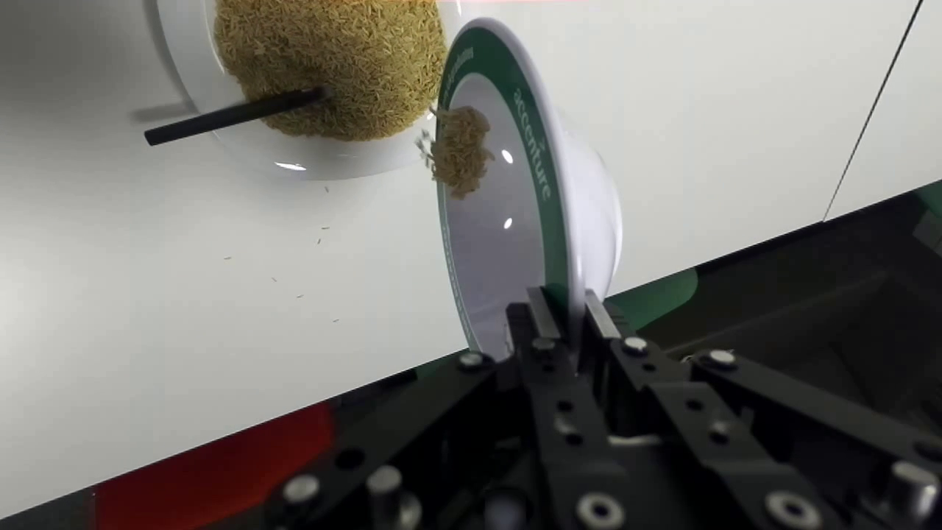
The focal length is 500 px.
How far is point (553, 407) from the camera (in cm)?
9.7
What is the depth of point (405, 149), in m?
0.443
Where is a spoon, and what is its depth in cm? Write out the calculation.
Location: (221, 118)
Endpoints: (144, 138), (329, 91)
Apparent span = √((329 − 144)² + (138 − 91)²) = 191 px
Physical span ≈ 13.6 cm
Distance = focal length × physical span ÷ apparent span = 500 × 13.6 ÷ 191 = 35.6 cm
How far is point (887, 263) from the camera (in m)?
1.645
